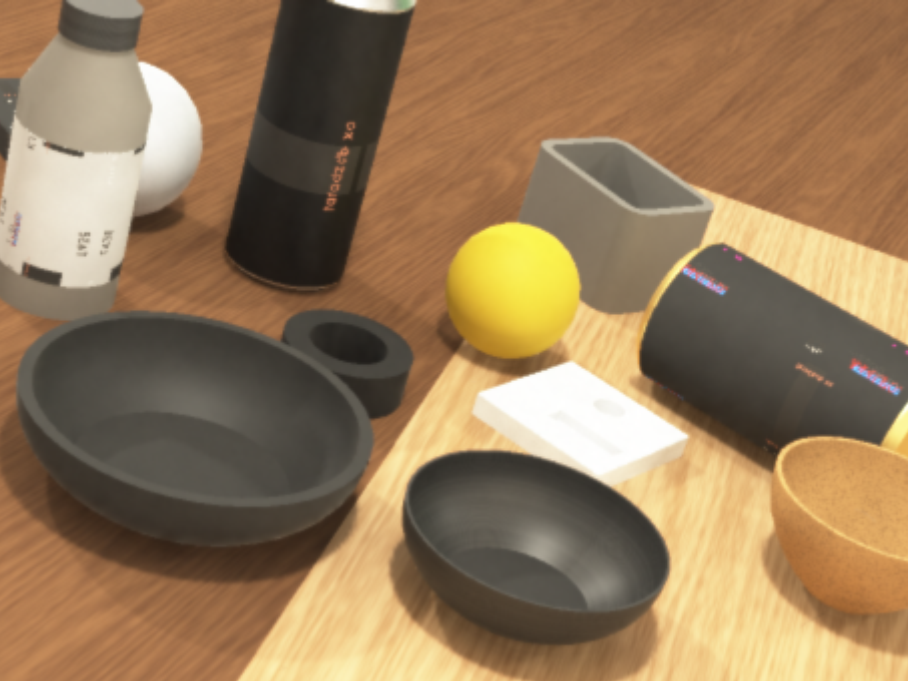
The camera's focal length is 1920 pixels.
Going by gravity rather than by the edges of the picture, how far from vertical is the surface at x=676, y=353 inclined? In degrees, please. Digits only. 6
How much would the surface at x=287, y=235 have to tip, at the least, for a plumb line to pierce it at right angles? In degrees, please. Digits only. 90
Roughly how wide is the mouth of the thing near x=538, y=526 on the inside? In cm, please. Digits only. 9.1
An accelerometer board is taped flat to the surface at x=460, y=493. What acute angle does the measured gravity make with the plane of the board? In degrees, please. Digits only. 33
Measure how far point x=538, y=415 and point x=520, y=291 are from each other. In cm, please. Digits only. 5.5
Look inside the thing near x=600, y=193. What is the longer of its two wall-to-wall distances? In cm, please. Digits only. 6.6
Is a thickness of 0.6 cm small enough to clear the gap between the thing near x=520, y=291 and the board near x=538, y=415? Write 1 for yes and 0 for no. 1
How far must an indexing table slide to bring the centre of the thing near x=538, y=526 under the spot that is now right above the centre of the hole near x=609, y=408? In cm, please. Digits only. 14.3
